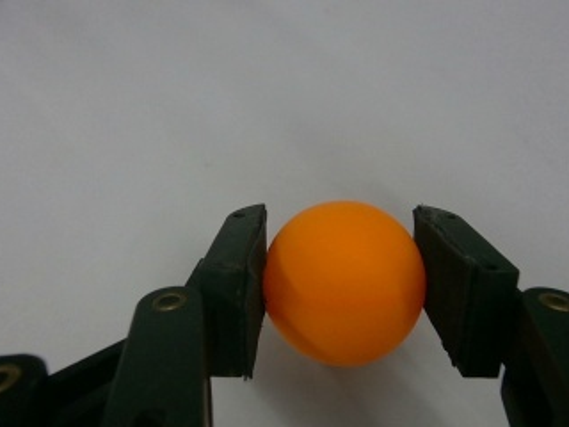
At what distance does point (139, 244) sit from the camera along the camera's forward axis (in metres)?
0.136

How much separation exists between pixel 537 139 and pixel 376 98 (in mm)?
68

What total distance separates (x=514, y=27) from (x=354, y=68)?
83 millimetres

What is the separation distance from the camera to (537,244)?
0.133 metres

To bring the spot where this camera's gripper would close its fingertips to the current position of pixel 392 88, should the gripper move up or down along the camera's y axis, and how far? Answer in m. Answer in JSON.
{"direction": "up", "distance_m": 0.060}

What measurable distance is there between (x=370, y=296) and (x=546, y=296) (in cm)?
3.0

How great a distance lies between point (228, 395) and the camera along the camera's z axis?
11.6 cm

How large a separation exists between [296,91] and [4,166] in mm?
114

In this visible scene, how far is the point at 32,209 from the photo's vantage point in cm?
14.2

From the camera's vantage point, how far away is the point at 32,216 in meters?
0.140

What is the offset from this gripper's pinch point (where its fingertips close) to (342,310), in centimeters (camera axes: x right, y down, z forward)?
(-0.5, 1.3, -3.7)

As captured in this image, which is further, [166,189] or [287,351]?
[166,189]

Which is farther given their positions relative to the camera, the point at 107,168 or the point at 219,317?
the point at 107,168

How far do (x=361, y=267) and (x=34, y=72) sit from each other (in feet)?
0.542

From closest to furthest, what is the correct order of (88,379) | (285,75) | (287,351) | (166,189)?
(88,379) → (287,351) → (166,189) → (285,75)

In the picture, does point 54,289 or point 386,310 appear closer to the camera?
point 386,310

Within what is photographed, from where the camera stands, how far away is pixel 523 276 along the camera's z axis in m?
0.128

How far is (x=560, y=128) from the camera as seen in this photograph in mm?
152

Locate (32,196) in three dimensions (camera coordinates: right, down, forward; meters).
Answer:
(-0.090, -0.006, 0.144)

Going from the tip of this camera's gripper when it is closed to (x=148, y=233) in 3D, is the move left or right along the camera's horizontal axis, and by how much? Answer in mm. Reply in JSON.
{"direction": "left", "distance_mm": 63}

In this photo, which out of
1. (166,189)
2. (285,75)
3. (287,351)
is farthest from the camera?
(285,75)

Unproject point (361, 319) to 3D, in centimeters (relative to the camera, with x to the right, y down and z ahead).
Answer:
(1.5, 2.1, 7.5)

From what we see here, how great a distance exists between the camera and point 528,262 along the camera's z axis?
0.130m

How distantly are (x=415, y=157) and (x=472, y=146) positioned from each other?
24mm

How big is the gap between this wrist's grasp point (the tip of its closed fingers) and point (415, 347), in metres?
0.045

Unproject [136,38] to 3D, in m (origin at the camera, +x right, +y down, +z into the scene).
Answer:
(-0.065, -0.077, 0.173)

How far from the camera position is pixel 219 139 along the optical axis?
0.152m
